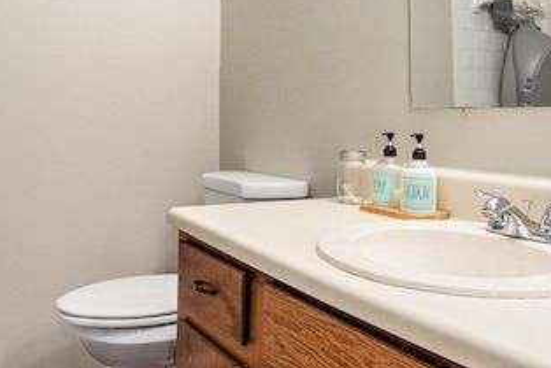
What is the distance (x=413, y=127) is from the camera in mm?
1400

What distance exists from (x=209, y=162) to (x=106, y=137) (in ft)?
1.47

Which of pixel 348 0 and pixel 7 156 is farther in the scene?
pixel 7 156

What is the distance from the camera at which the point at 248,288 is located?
40.7 inches

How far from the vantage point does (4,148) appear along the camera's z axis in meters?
1.85

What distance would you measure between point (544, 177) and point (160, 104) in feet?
4.74

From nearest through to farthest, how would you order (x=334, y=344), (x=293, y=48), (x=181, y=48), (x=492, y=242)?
(x=334, y=344)
(x=492, y=242)
(x=293, y=48)
(x=181, y=48)

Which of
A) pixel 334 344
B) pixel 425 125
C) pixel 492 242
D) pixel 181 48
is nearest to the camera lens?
pixel 334 344

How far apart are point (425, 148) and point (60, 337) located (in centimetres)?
149

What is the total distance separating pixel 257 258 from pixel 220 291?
0.19 metres

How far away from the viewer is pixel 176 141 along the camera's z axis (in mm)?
2180

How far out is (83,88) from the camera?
6.41 ft

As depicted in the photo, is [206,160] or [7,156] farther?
[206,160]

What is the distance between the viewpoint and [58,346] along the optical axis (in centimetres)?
204

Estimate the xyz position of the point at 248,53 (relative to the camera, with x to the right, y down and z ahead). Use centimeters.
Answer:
(-11, -51, 204)

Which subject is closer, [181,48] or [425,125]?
[425,125]

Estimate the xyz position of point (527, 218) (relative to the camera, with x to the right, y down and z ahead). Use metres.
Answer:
(0.45, 0.06, 1.01)

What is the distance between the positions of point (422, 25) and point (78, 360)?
1.69m

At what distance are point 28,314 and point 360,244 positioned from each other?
1.44m

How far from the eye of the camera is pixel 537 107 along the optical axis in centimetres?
113

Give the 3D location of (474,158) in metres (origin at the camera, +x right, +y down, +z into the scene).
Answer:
(0.45, -0.06, 1.26)

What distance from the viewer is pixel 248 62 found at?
204 cm

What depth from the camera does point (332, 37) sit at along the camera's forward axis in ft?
5.32
